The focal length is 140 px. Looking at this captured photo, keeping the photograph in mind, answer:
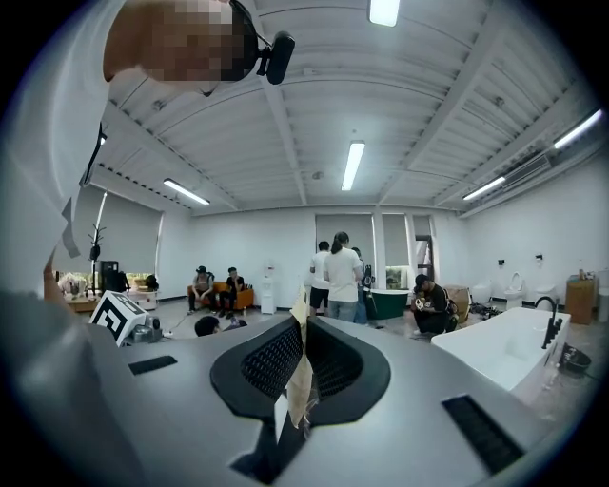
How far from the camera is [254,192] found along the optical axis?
3.246 metres

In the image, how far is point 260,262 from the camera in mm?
3639

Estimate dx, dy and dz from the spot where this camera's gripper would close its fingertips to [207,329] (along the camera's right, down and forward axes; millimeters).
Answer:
(-769, 609, 806)

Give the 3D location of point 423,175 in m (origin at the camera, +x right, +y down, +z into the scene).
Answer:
(2.391, -1.432, 2.279)

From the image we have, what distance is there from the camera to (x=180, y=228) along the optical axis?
3.514m

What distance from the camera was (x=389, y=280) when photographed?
3490mm

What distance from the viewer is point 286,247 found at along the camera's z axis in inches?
142.99

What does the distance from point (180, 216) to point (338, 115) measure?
4726 mm

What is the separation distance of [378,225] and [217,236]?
4.489 metres

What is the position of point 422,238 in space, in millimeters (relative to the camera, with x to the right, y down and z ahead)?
(3296, -214, 3464)

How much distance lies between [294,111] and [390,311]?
3.725 m

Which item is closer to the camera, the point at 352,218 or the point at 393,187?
the point at 393,187

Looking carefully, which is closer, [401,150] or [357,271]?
[357,271]

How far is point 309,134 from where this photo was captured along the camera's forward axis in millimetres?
1686

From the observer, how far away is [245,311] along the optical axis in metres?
2.923

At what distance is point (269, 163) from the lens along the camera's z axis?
7.370ft

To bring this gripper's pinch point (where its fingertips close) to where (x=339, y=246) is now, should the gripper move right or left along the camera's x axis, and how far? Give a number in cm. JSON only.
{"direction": "right", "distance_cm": 38.2}

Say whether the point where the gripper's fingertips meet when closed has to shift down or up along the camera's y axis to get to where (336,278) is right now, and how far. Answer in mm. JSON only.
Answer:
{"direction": "down", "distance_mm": 311}

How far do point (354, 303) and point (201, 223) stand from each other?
187.03 inches

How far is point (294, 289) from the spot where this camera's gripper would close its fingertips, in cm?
353.8

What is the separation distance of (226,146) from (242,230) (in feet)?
7.794

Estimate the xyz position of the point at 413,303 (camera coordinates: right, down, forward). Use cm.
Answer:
(245.0, 133.3, 272.3)

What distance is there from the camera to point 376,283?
10.928ft

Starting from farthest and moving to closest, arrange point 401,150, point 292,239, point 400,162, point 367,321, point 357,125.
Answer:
point 292,239
point 367,321
point 400,162
point 401,150
point 357,125

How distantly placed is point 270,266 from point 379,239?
9.182 ft

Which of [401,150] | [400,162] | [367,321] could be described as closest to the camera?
[401,150]
